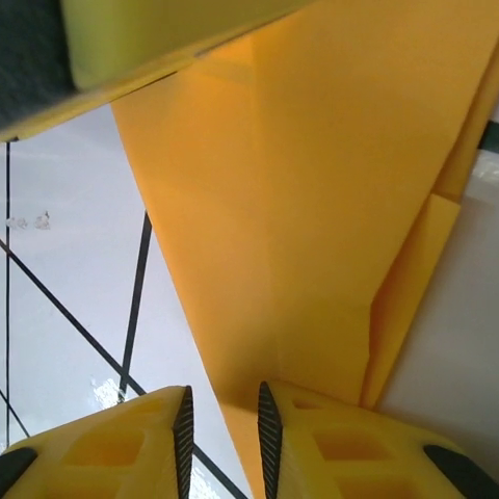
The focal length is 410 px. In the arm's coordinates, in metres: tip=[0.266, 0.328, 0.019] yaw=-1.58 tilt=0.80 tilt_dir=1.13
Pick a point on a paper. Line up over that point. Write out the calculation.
Paper: pixel (323, 208)
Where the gripper would land: (250, 393)
Offset right in the image: about 0.019 m
Offset up in the image: about 0.045 m
Image right, in the arm's axes = (cos(yaw), sin(yaw)) = (cos(-1.58), sin(-1.58)) = (-0.009, -1.000)
Image up, in the arm's axes = (-sin(yaw), cos(yaw)) = (1.000, -0.009)
Move = offset right * image right + offset up * image up = 0.019 * (-0.009, -1.000) + 0.045 * (1.000, -0.009) = (0.045, -0.019) m
New position = tip + move = (0.266, 0.328) + (0.045, -0.019) = (0.311, 0.309) m
Distance to move = sqrt(0.045^2 + (-0.019)^2) = 0.049 m
Lined up before moving (within 0.02 m)? 0.049 >= 0.02, so no
